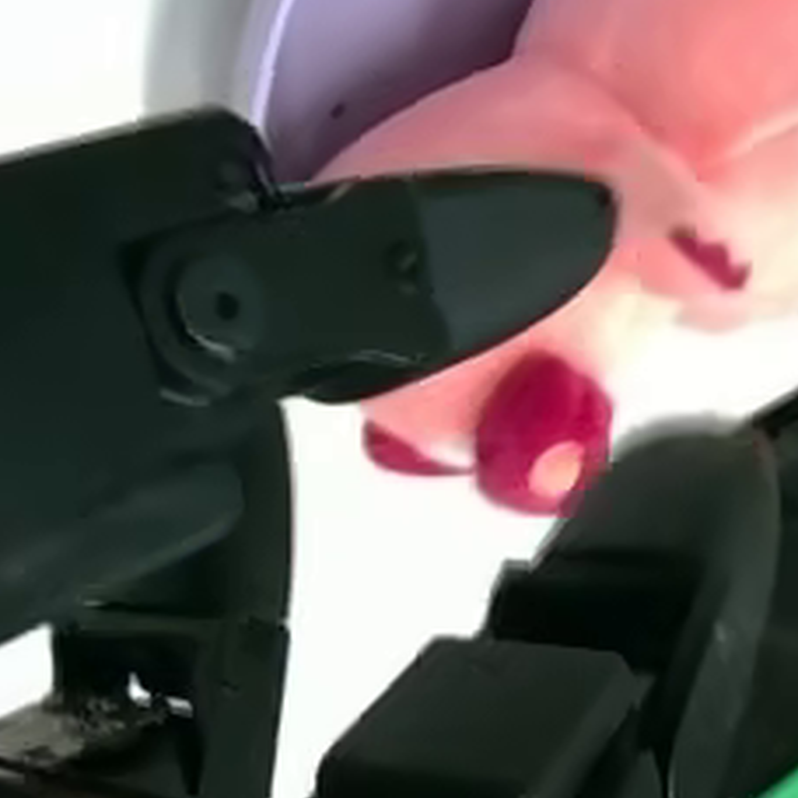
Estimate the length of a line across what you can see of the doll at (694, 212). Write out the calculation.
Actual size ≈ 9.4 cm
Endpoints: (521, 24), (791, 318)
Size in the image = √((791 - 521)² + (318 - 24)²) = 399 px
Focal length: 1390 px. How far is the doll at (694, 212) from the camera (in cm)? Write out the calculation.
Distance from the camera = focal length · actual size / size in the image = 1390 · 9.4 / 399 = 32.7 cm
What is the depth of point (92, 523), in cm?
8.6
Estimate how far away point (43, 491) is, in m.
0.082
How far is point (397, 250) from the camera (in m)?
0.097
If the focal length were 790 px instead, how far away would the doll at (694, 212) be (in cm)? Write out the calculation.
Distance from the camera = focal length · actual size / size in the image = 790 · 9.4 / 399 = 18.6 cm
